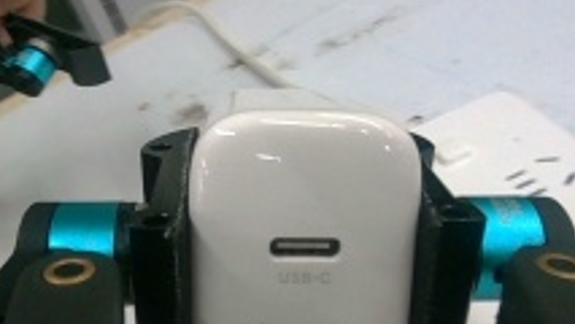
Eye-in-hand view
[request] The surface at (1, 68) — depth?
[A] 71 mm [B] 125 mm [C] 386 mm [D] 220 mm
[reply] D
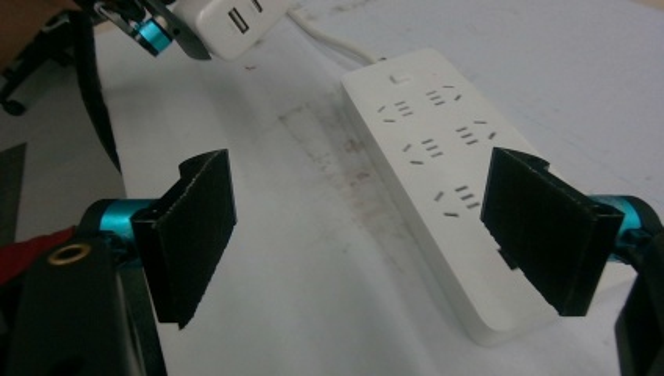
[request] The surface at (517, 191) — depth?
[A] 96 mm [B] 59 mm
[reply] A
